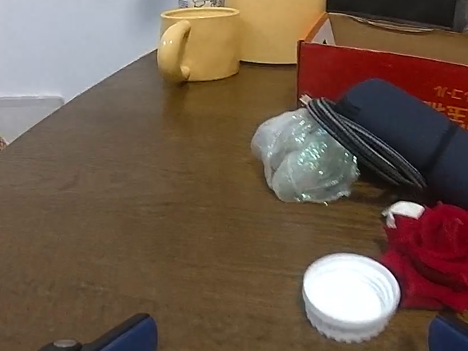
Q1. Pulled directly away from the camera, would the dark blue pouch lead the way ahead of the yellow mug?
A1. no

Q2. Would the white ribbed cap seen at <349, 296> lead if the yellow mug and the white ribbed cap seen at <349, 296> got reeled in toward the camera together?
A2. yes

Q3. If a vertical line swept across the image from left to right, which would it hit last: the yellow mug or the white ribbed cap seen at <349, 296>?
A3. the white ribbed cap

Q4. If the white ribbed cap seen at <349, 296> had been mistakenly moved to exactly where the red rose seen at <443, 256> is, which way would it need to go back in the image, left or right?
A4. left

Q5. Measuring distance in pixels from the image's bottom edge, which of the yellow mug or the red rose seen at <443, 256> is closer?
A5. the red rose

Q6. The dark blue pouch never gets reached by a sideways scan starting at the image centre if the scan goes which way, left or right?
A6. left

